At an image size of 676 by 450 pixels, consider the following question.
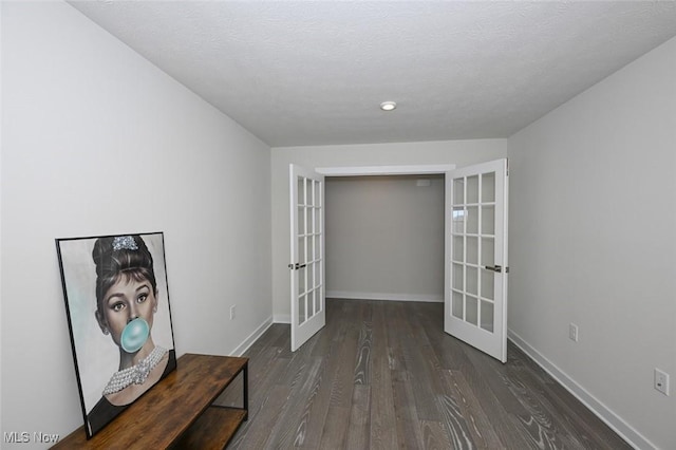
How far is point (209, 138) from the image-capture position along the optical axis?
2.46 metres

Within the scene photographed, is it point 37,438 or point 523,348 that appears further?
point 523,348

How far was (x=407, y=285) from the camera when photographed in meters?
4.91

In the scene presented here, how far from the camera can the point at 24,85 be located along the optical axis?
3.76 feet

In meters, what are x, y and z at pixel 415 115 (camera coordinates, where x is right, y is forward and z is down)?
(0.73, 2.71, -1.02)

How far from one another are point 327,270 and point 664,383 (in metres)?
4.03

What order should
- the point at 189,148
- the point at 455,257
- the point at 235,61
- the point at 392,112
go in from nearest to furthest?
1. the point at 235,61
2. the point at 189,148
3. the point at 392,112
4. the point at 455,257

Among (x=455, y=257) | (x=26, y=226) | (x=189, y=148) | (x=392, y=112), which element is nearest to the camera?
(x=26, y=226)

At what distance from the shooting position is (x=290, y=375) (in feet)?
8.32

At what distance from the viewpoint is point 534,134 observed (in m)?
2.87

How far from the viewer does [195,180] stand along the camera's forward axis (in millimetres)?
2273

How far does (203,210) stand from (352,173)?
6.48 feet

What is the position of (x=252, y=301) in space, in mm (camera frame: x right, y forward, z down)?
(-962, 3266, 866)

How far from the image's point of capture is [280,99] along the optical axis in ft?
7.73

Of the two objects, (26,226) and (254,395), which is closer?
(26,226)

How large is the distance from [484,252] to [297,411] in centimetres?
235

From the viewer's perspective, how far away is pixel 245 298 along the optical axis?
10.1 ft

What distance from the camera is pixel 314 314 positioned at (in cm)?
347

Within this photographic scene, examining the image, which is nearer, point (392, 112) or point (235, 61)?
point (235, 61)

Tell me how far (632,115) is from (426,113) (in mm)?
1376

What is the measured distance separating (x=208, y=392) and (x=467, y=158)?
3.48 meters

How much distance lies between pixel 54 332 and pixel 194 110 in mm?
1697

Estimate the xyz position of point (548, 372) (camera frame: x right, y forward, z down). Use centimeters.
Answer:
(187, 257, 131)
